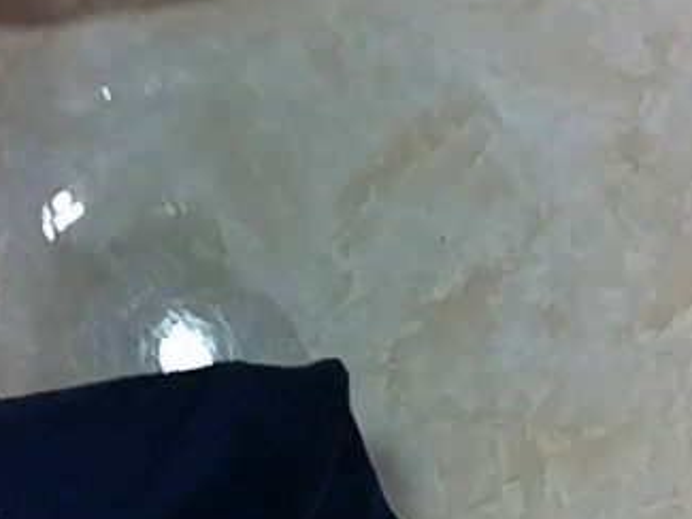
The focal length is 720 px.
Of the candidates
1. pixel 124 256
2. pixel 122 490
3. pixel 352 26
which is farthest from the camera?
pixel 352 26

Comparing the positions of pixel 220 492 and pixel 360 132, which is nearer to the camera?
pixel 220 492

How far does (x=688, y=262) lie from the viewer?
0.841 feet

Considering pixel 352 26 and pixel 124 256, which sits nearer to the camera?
pixel 124 256

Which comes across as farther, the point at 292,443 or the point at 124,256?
the point at 124,256

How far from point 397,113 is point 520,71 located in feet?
0.176

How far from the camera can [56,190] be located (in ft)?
0.767

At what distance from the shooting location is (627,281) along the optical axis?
251 millimetres

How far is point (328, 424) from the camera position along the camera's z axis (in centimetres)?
16.2

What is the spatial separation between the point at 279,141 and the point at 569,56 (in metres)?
0.120

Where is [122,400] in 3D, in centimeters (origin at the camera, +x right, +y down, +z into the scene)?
(-5.0, 3.2, 15.6)

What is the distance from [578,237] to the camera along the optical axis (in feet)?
0.829

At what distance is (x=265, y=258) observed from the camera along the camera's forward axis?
23.7 centimetres

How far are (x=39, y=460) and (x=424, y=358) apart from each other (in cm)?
13.4

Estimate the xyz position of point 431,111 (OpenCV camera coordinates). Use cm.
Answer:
(3.1, -5.3, 25.7)

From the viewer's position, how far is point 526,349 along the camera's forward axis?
241 millimetres

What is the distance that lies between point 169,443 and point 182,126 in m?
0.129

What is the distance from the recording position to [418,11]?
265mm

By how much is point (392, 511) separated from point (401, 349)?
0.175 feet

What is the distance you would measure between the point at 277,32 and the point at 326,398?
0.148 meters

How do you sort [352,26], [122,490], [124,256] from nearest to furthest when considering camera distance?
1. [122,490]
2. [124,256]
3. [352,26]

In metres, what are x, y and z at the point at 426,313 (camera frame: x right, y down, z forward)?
(0.027, 0.018, 0.240)

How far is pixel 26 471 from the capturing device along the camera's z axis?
0.135 metres
